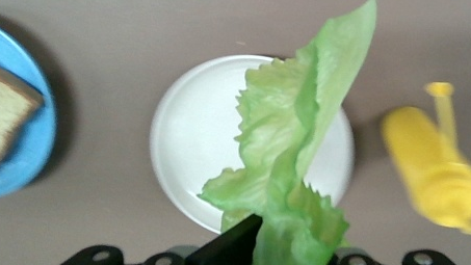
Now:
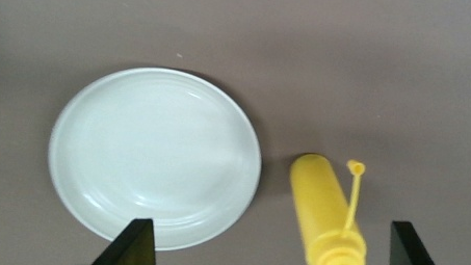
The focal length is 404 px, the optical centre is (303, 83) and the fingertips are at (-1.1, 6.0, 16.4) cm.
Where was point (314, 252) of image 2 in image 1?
[418, 195]
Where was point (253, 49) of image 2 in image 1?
[311, 16]
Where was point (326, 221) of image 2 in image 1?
[425, 161]
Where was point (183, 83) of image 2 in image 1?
[254, 67]
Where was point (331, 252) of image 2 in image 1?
[435, 189]
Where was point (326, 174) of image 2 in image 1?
[418, 120]
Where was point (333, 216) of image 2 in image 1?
[431, 156]
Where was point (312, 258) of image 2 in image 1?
[419, 202]
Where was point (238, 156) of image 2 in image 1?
[326, 130]
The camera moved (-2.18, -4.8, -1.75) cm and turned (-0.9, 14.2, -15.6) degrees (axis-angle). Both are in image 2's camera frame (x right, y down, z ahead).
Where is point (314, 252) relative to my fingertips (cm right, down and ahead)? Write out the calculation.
Match in image 1: (418, 195)
Lens distortion: small
Without the rotation = (418, 195) rotated by (0.9, -14.2, 15.6) degrees = (284, 198)
Shift in y = 198 - 252 = -54 px
Pixels from centre = 198 - 83 = 115 px
Depth = (focal length · move down - pixels from centre · move ahead) / shift = (404 · (-4.8) - 115 · (-1.75)) / (-54) = (-1939.2 - (-201.25)) / (-54) = -1737.95 / (-54) = 32.2 cm
Right of the camera = (x - centre x) · depth / focal length = (314 - 303) · 32.2 / 404 = 0.9 cm
Down from the camera = (y - centre y) · depth / focal length = (252 - 83) · 32.2 / 404 = 13.5 cm
Offset = (right, down, depth) - fingertips = (0.9, 13.5, 32.2) - (-1.1, 6.0, 16.4) = (2.0, 7.5, 15.8) cm
If I closed now, would that point be between the fingertips? no
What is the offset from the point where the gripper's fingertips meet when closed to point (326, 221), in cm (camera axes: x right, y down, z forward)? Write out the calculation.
Match in image 1: (425, 161)
Lens distortion: small
Without the rotation = (425, 161) rotated by (0.9, -14.2, 15.6) degrees = (299, 167)
Shift in y = 167 - 221 = -54 px
Pixels from centre = 167 - 83 = 84 px
Depth = (focal length · move down - pixels from centre · move ahead) / shift = (404 · (-4.8) - 84 · (-1.75)) / (-54) = (-1939.2 - (-147)) / (-54) = -1792.2 / (-54) = 33.2 cm
Right of the camera = (x - centre x) · depth / focal length = (326 - 303) · 33.2 / 404 = 1.9 cm
Down from the camera = (y - centre y) · depth / focal length = (221 - 83) · 33.2 / 404 = 11.3 cm
Offset = (right, down, depth) - fingertips = (1.9, 11.3, 33.2) - (-1.1, 6.0, 16.4) = (3.0, 5.3, 16.8) cm
If I closed now, would that point be between the fingertips? no
